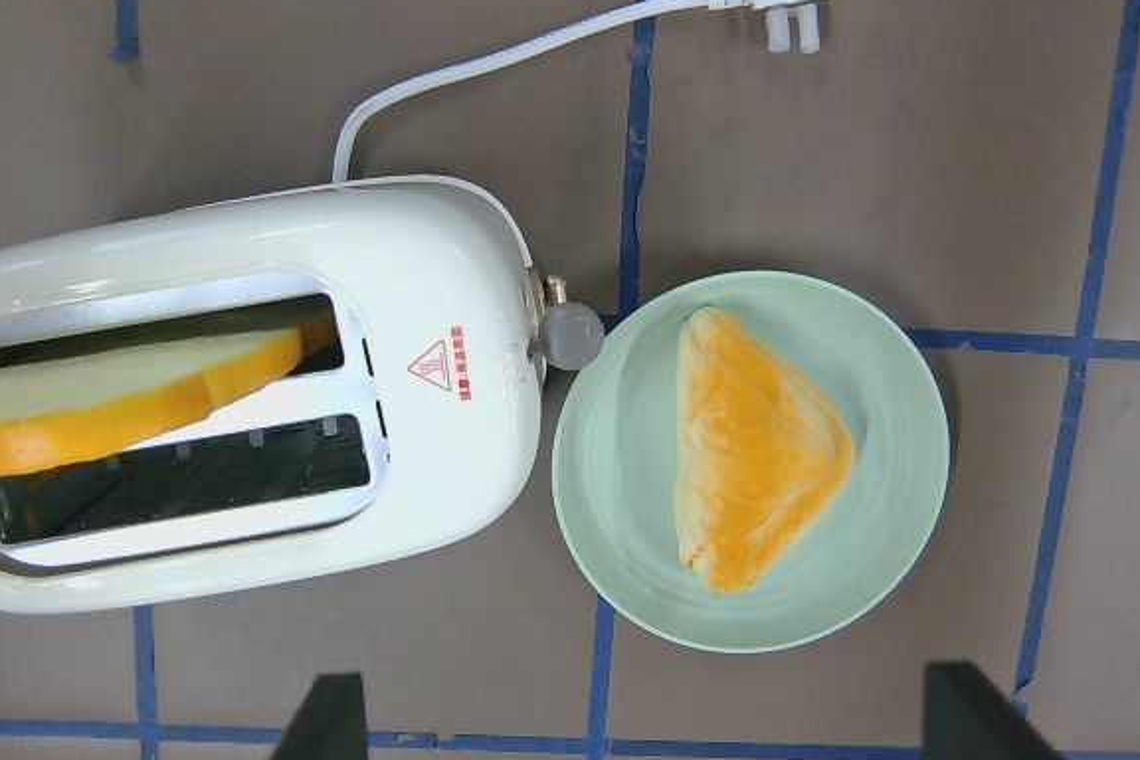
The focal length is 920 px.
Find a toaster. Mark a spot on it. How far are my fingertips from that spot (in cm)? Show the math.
Where the fingertips would meet: pixel (637, 685), depth ~ 16.0 cm
Toaster: pixel (379, 454), depth ~ 31.5 cm
Forward = object depth - fingertip depth = 31.5 - 16.0 = 15.5 cm
Right of the fingertips ~ -7.7 cm
Down from the fingertips ~ -2.3 cm
Distance = sqrt(forward**2 + right**2 + down**2) = sqrt(15.5**2 + (-7.7)**2 + (-2.3)**2) = 17.5 cm
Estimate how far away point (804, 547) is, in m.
0.483
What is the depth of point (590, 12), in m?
0.434
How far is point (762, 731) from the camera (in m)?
0.514
